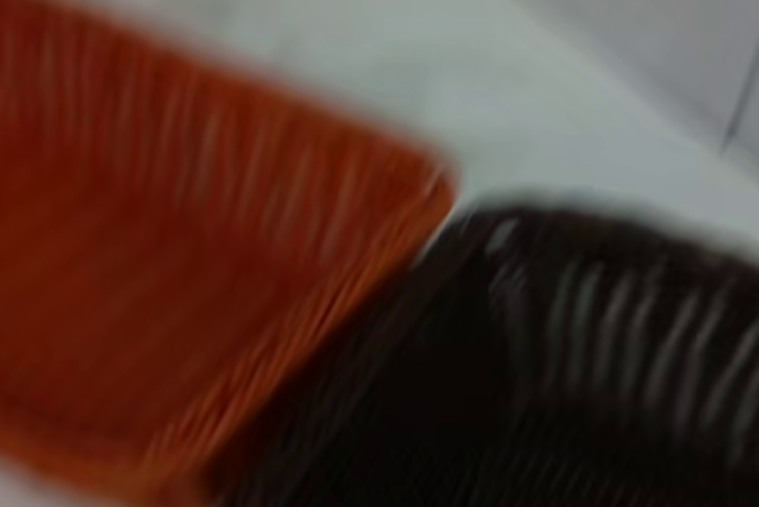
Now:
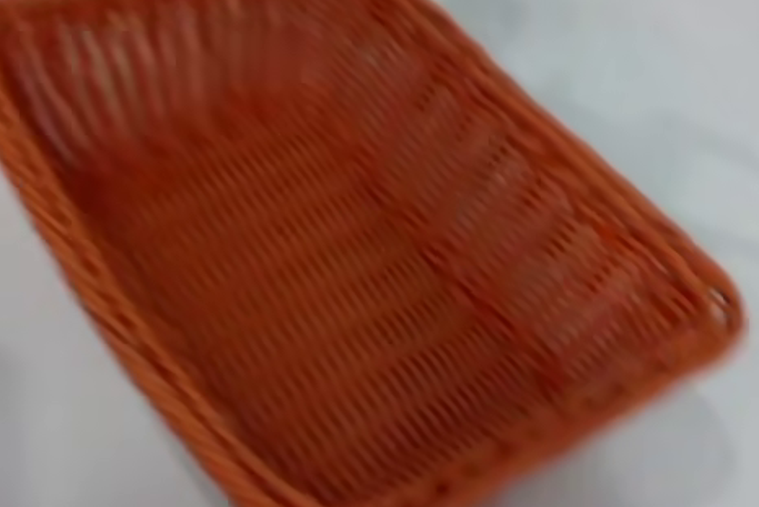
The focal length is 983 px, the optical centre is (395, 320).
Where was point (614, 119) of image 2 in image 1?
[307, 60]
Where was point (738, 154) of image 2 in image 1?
[426, 54]
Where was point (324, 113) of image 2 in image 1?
[23, 140]
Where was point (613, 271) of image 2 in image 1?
[334, 180]
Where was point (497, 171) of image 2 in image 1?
[202, 134]
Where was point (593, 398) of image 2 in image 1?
[338, 284]
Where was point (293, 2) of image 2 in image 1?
out of view
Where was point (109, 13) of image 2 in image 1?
out of view
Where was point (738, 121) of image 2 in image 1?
[417, 27]
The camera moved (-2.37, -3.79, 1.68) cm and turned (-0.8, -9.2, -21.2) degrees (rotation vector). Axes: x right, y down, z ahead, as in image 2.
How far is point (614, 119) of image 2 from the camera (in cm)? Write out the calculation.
In image 1: (307, 60)
Lens distortion: small
Corrected for the turn = (307, 60) rotated by (0.8, 9.2, 21.2) degrees = (565, 59)
Parallax in y = 59 − 119 = -60 px
Pixels from centre = 59 − 320 = -261 px
Depth = (focal length × move down − pixels from centre × move ahead) ÷ parallax = (983 × (-3.79) − (-261) × 1.68) ÷ (-60) = (-3725.57 − (-438.48)) ÷ (-60) = -3287.09 ÷ (-60) = 54.8 cm
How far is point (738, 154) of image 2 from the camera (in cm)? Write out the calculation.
In image 1: (426, 54)
Lens distortion: small
Corrected for the turn = (426, 54) rotated by (0.8, 9.2, 21.2) degrees = (684, 92)
Parallax in y = 92 − 154 = -62 px
Pixels from centre = 92 − 320 = -228 px
Depth = (focal length × move down − pixels from centre × move ahead) ÷ parallax = (983 × (-3.79) − (-228) × 1.68) ÷ (-62) = (-3725.57 − (-383.04)) ÷ (-62) = -3342.53 ÷ (-62) = 53.9 cm
